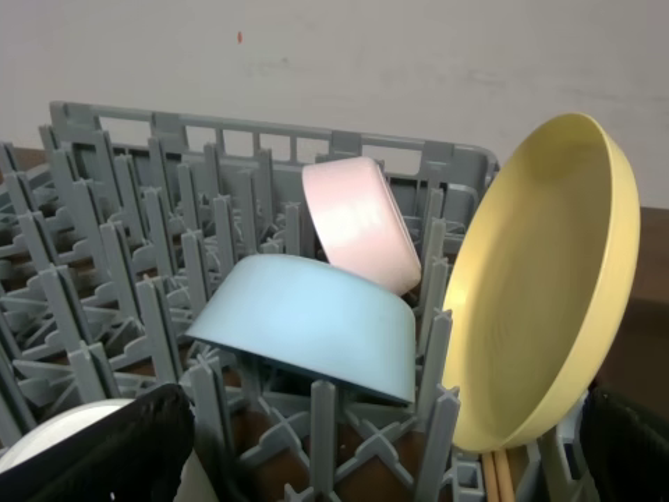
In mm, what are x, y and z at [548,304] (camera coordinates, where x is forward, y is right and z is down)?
(227, 113, 28)

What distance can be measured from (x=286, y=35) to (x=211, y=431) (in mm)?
466

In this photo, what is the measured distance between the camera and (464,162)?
44.8 cm

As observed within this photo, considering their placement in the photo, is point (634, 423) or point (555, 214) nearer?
point (634, 423)

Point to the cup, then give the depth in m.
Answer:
(45,426), 0.158 m

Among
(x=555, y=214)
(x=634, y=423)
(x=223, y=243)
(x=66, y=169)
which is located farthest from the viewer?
(x=66, y=169)

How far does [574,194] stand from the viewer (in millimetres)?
234

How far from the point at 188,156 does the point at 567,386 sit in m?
0.453

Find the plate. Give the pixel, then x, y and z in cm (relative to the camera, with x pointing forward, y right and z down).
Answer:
(547, 279), at (23.9, 11.7, 1.6)

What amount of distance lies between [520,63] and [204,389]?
50.1 cm

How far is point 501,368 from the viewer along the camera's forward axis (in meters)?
0.250

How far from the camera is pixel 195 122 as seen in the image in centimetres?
49.6

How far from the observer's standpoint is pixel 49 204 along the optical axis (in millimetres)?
498

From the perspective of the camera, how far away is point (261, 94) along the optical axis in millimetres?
580

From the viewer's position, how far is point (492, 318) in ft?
0.936

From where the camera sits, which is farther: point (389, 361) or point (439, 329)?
point (439, 329)

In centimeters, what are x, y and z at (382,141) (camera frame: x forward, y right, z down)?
(45.9, 5.0, -11.1)

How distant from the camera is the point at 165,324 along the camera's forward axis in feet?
0.892

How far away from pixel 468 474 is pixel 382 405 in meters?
0.064
